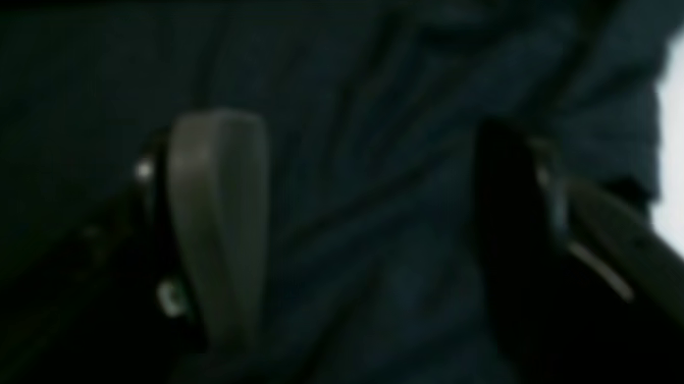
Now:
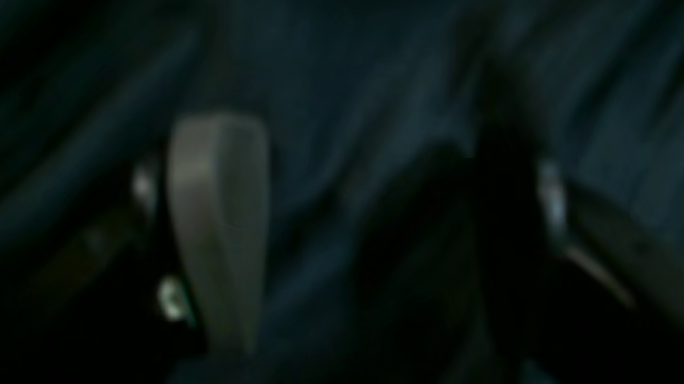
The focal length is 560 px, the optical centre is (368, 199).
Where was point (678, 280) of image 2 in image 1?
on the gripper
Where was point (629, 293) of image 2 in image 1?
on the gripper
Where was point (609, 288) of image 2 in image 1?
on the gripper
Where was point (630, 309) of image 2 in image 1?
on the gripper
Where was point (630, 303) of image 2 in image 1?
on the gripper
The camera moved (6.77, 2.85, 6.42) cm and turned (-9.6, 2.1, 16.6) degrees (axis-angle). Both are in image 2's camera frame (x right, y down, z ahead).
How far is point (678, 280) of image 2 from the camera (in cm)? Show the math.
Match in image 1: it moves with the camera, so can't triangulate
Depth by eye ≈ 6.8 cm
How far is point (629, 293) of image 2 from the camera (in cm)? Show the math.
Match in image 1: it moves with the camera, so can't triangulate
Depth by eye ≈ 6.7 cm
